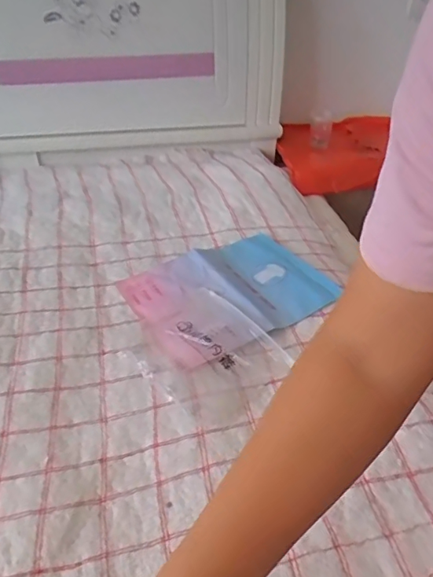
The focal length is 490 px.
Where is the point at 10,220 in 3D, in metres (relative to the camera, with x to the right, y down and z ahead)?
(-0.443, -0.146, 1.069)

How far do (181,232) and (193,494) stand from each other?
631mm

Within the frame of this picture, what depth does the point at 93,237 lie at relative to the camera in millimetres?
1045

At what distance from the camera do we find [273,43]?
52.19 inches

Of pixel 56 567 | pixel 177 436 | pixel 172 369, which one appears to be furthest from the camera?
pixel 172 369

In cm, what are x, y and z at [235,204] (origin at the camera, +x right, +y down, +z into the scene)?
(4.5, -19.7, 116.5)

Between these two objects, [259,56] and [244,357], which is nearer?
[244,357]

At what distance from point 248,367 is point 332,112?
3.273 feet

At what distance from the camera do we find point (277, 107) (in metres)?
1.389

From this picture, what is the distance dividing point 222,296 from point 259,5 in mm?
878

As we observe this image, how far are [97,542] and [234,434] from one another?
210 millimetres

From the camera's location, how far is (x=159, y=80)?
1258 mm

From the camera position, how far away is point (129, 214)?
1.123 meters

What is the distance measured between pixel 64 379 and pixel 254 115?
3.177 ft

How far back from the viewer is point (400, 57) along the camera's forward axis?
1.517 metres

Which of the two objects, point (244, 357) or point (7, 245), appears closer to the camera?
point (244, 357)

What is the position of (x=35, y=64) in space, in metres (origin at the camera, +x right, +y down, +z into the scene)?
(-0.401, -0.496, 1.109)

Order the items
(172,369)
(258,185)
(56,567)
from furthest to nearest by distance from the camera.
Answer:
(258,185) → (172,369) → (56,567)

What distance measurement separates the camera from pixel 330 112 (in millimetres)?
1455

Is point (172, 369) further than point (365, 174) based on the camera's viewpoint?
No

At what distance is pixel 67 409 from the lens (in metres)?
0.695

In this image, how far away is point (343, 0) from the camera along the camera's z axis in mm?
1443

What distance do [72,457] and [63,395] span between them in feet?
0.355
